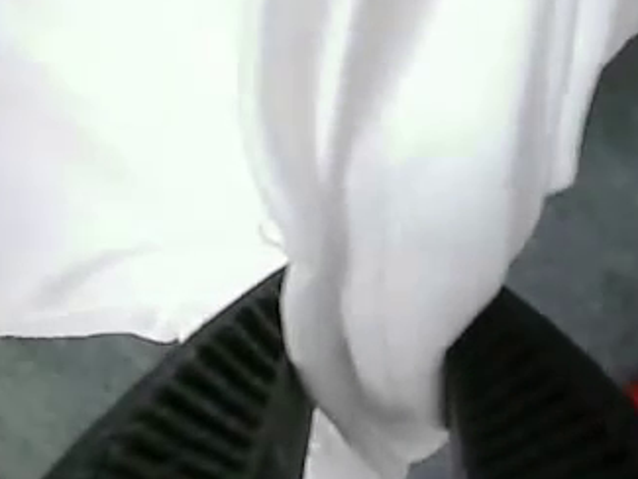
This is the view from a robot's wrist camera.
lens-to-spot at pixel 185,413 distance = 10.3 cm.
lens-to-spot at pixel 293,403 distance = 11.3 cm.
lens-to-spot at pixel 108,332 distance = 21.7 cm.
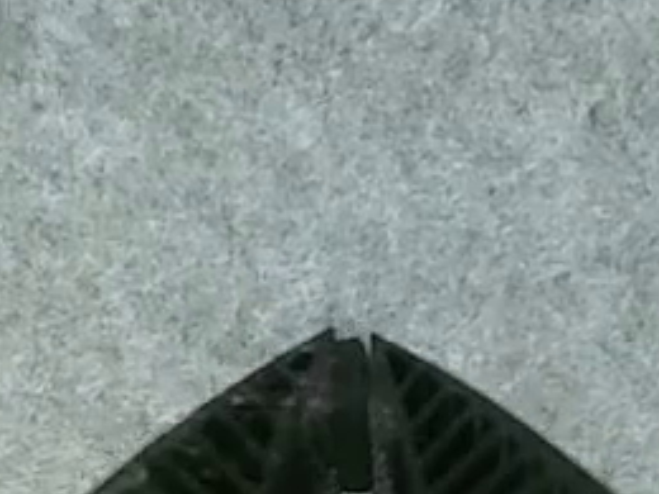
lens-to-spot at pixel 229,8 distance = 25.1 cm.
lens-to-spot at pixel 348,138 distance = 25.9 cm.
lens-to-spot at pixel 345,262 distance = 26.7 cm.
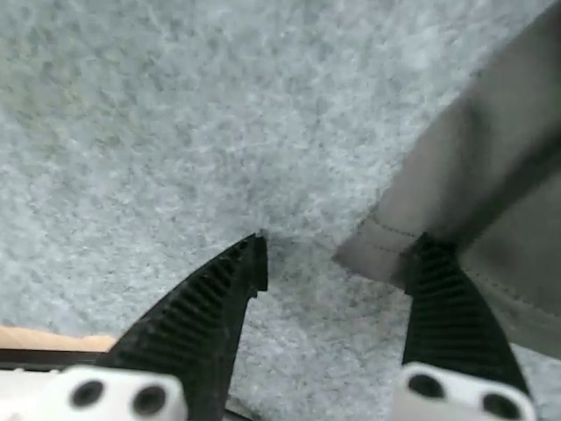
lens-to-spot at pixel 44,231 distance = 12.7 cm.
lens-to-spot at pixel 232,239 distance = 12.2 cm.
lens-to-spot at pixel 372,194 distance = 11.0 cm.
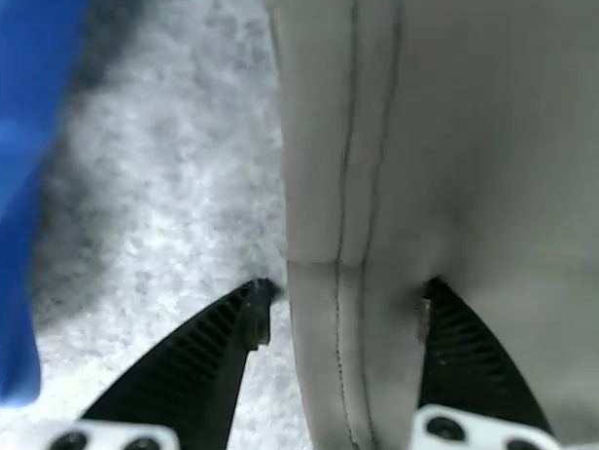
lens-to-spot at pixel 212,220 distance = 10.7 cm.
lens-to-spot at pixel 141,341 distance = 12.9 cm.
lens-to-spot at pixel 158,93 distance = 8.9 cm.
